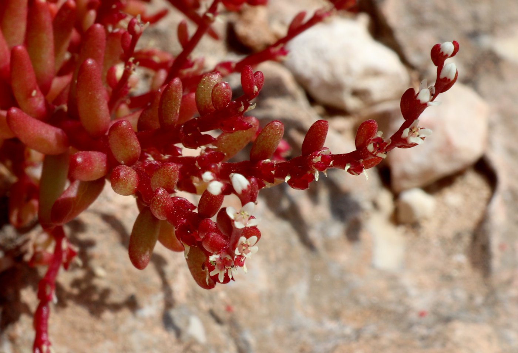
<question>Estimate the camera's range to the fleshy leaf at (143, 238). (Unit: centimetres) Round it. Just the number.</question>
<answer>13</answer>
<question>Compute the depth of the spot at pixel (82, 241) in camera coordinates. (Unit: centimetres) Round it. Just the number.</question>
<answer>17</answer>
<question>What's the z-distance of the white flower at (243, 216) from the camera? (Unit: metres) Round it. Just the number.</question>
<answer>0.11</answer>
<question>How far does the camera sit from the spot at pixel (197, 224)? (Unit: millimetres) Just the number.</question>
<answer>116</answer>
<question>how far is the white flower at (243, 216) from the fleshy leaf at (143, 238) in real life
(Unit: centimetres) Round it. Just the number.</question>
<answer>3</answer>
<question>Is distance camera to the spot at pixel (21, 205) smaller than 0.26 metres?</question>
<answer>yes</answer>
